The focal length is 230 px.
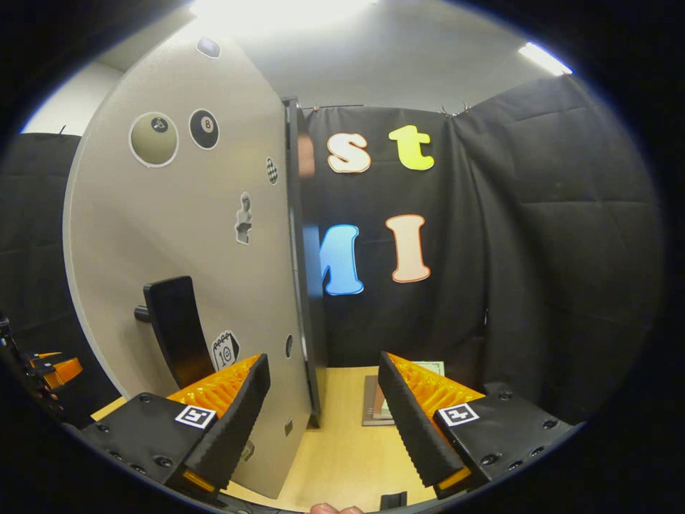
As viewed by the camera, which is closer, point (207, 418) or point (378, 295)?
point (207, 418)

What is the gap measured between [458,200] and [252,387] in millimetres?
983

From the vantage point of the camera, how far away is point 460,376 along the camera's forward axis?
78.7cm

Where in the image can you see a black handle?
(175,328)

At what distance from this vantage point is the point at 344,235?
841 millimetres

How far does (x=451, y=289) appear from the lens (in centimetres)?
86.5

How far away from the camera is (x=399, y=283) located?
0.863 m

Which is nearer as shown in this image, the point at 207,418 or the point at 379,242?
the point at 207,418

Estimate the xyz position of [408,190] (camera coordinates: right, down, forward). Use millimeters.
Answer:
(268, -299, 859)

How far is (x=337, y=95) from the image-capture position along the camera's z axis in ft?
3.195

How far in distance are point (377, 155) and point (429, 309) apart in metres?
0.744

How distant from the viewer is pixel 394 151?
2.810 feet

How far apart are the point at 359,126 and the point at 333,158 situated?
0.738ft

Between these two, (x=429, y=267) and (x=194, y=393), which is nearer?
(x=194, y=393)

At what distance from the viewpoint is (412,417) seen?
0.248ft

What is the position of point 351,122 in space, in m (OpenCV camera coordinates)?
(0.054, -0.674, 0.851)

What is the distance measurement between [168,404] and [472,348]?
1022 mm

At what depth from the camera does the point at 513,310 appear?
0.651 meters
